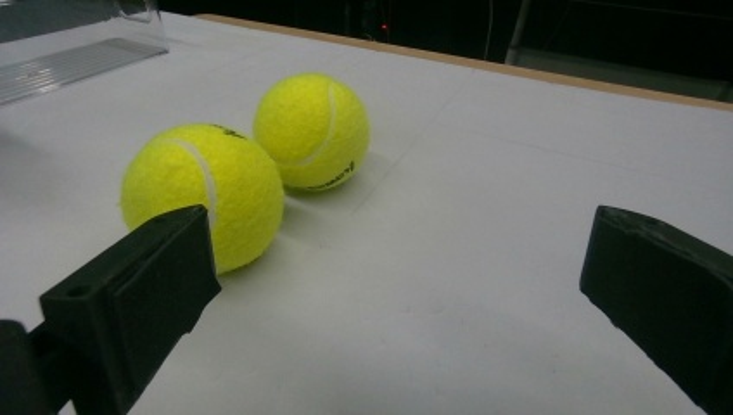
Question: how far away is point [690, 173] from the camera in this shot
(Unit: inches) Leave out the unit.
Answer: 10.2

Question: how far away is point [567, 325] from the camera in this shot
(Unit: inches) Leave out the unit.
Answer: 6.4

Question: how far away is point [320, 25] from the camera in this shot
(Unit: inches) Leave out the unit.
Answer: 53.3

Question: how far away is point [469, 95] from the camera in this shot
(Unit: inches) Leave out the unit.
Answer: 13.7

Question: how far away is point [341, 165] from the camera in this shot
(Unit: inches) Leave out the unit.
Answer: 7.9

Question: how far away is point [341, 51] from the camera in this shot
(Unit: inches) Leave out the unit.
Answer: 17.4

